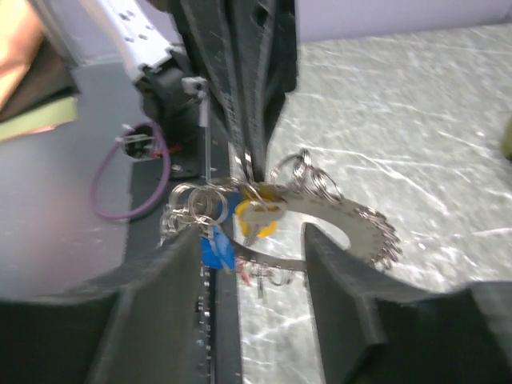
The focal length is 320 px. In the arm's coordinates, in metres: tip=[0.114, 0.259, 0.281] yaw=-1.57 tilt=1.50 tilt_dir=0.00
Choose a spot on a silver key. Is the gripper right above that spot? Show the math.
Silver key: at (258, 215)
Going straight down, the gripper lands at: (269, 341)
Gap right in the picture ≈ 0.002 m
Gap up in the picture ≈ 0.016 m
Picture right, in the arm's axes = (cos(yaw), sin(yaw)) = (cos(-1.57), sin(-1.57)) = (0.001, -1.000)
Picture up, in the arm's axes = (-sin(yaw), cos(yaw)) = (1.000, 0.001)
Move = gap right * picture right + gap up * picture up = 0.002 * (0.001, -1.000) + 0.016 * (1.000, 0.001) = (0.016, -0.002) m
Goal = tip + move = (0.114, 0.259) + (0.016, -0.002) = (0.130, 0.257) m
Length of the move = sqrt(0.016^2 + (-0.002)^2) = 0.016 m
Lined up (within 0.02 m)? 0.016 < 0.02, so yes
